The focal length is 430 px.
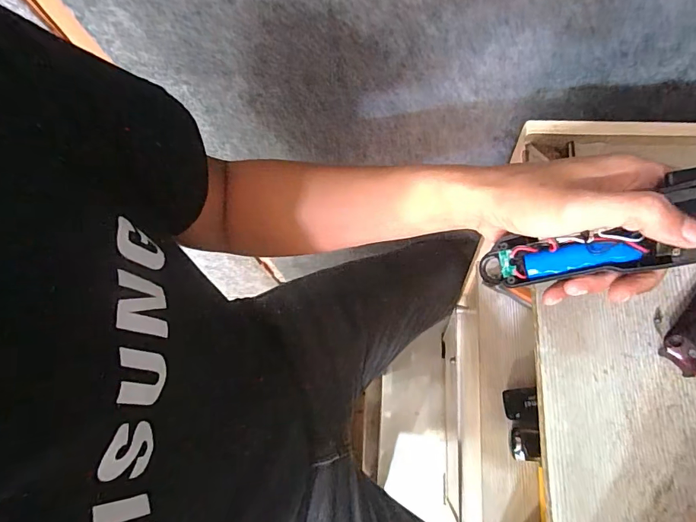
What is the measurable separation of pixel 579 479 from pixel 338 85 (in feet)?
1.33

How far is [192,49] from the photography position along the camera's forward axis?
0.44 meters

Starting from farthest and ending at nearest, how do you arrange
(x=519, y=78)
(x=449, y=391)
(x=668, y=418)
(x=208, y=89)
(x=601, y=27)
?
(x=449, y=391) > (x=208, y=89) > (x=519, y=78) > (x=601, y=27) > (x=668, y=418)

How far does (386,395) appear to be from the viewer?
1181mm

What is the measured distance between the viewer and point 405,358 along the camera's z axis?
47.43 inches

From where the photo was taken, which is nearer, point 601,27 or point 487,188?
point 487,188

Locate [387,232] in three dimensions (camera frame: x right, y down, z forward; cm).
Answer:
(3.3, -2.3, 34.9)

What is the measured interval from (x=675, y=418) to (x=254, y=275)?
0.90m

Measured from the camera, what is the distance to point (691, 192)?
228 mm

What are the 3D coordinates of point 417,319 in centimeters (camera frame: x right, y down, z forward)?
(11.7, 9.7, 70.8)

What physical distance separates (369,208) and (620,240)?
17.8 centimetres

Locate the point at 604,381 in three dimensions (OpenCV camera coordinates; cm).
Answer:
(16.9, 7.9, 27.0)

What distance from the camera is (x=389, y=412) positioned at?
1.14 metres

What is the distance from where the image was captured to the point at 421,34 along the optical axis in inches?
15.33

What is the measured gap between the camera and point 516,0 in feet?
1.13

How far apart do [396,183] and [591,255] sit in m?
0.14

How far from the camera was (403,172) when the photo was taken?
318mm

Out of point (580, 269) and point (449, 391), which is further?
point (449, 391)

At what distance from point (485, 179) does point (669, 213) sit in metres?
0.11

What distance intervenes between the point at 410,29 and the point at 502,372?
16.06 inches

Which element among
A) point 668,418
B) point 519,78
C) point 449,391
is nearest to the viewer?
point 668,418

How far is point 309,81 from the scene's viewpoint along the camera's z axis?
456 millimetres

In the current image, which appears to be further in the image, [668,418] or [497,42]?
[497,42]
